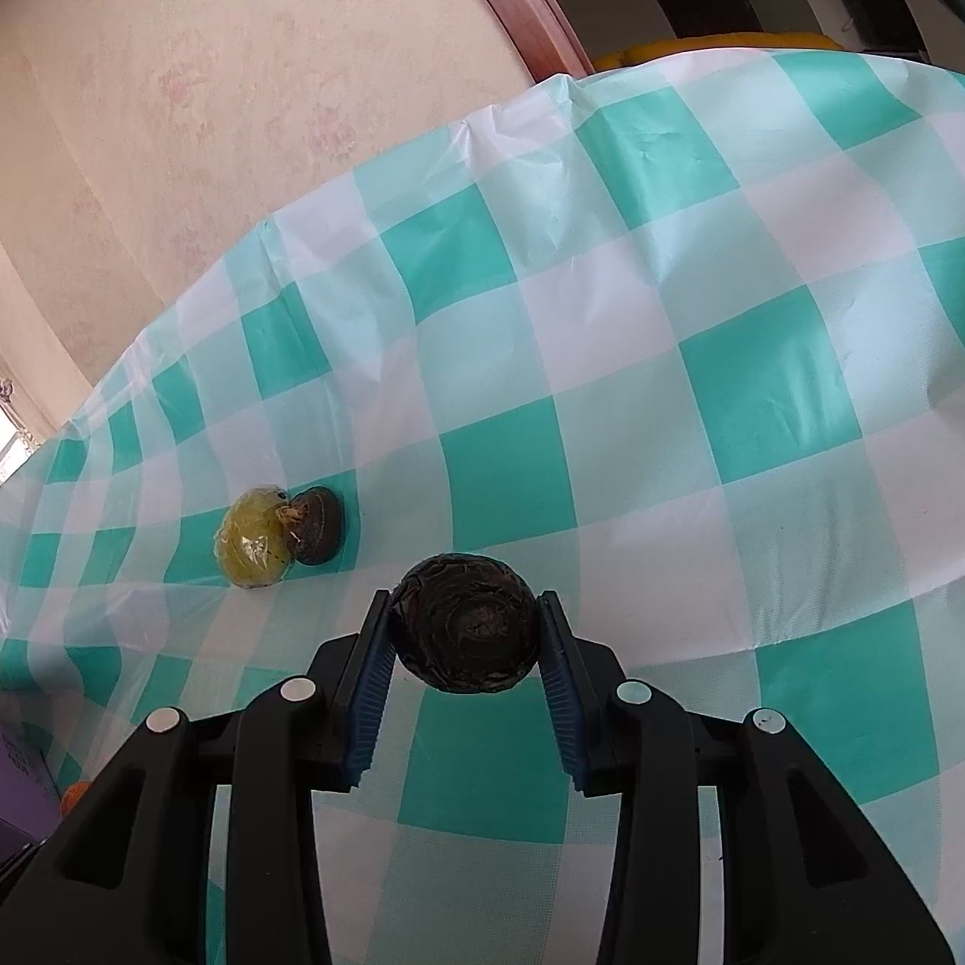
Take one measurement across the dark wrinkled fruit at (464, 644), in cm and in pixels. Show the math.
True size ≈ 3.6 cm
Edges: (464, 554), (464, 694)
Size in pixels = 694 - 554 = 140 px
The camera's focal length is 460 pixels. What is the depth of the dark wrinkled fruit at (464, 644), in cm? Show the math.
Depth = focal length × true size / size in pixels = 460 × 3.6 / 140 = 11.8 cm
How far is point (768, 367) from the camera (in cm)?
12.8
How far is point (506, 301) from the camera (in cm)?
19.5
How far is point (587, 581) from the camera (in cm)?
15.7
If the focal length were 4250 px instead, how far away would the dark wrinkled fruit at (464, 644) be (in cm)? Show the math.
Depth = focal length × true size / size in pixels = 4250 × 3.6 / 140 = 109.3 cm
